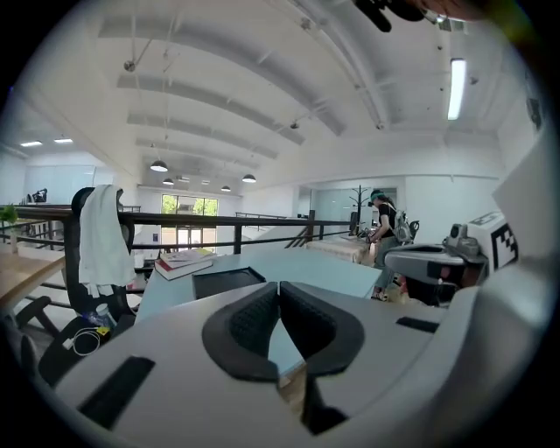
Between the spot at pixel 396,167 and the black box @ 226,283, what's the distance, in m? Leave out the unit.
4.070
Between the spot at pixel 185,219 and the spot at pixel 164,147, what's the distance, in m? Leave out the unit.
5.115
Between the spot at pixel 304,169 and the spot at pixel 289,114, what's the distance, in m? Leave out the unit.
2.007
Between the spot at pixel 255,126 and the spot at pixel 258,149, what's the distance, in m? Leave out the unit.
1.267
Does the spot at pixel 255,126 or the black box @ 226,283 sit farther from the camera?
spot at pixel 255,126
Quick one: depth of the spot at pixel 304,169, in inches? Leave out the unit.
179.7
